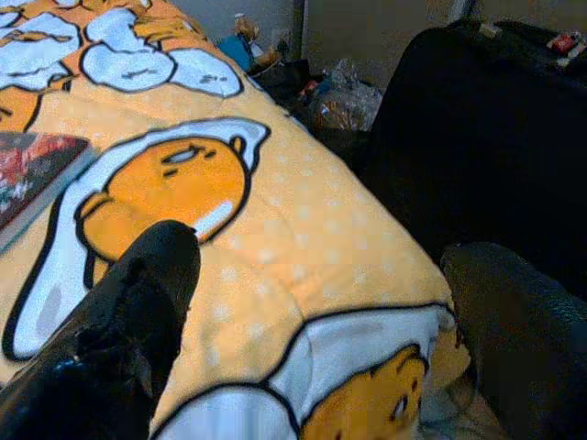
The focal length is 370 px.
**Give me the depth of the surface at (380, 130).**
It's 0.868m away.

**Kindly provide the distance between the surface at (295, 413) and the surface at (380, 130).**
Around 0.738m, point to point.

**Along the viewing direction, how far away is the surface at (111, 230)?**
Its depth is about 0.264m.

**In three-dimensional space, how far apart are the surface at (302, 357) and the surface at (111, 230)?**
Best guess: 0.159m.

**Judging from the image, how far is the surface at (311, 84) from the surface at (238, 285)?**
I get 1.014m.

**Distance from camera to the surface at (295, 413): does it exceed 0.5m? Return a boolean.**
False

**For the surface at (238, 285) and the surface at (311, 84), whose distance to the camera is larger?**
The surface at (311, 84) is the more distant one.

